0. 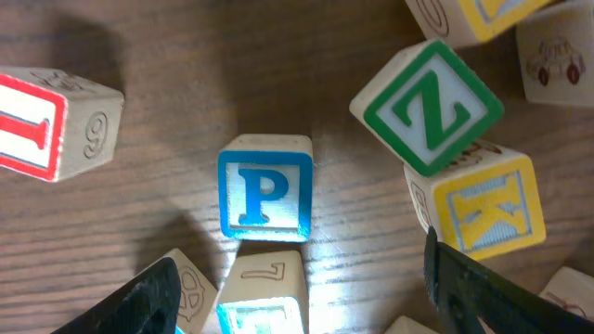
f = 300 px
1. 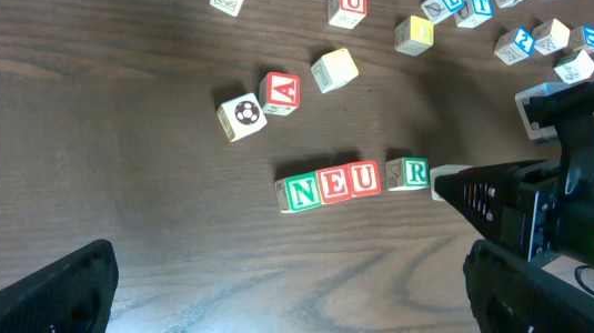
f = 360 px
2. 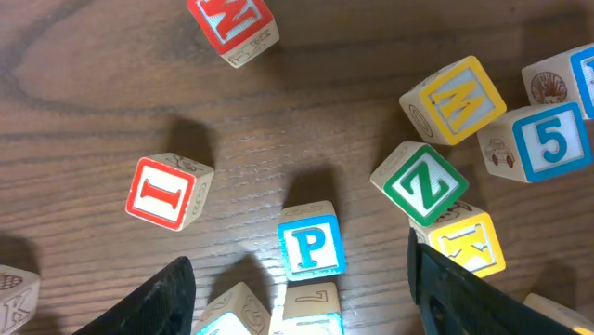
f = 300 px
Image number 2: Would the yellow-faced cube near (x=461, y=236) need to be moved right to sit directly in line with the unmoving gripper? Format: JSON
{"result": false}
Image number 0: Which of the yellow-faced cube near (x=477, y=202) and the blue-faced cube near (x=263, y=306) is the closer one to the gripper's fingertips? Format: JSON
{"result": "blue-faced cube"}
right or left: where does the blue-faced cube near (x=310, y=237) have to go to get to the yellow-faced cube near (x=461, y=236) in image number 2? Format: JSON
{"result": "right"}
